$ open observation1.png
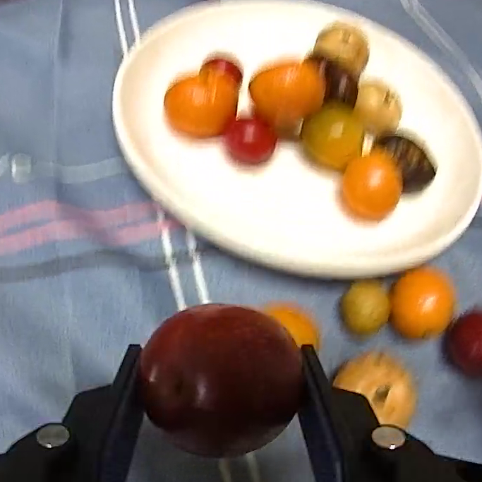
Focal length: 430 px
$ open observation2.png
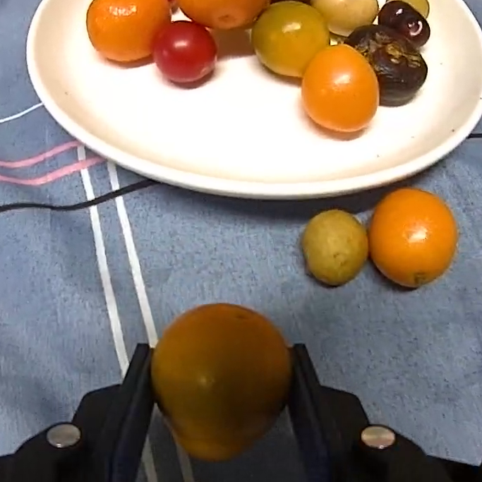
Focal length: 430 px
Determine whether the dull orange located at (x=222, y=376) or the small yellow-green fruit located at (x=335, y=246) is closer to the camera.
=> dull orange
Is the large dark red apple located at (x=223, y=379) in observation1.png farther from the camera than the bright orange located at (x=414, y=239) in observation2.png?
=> No.
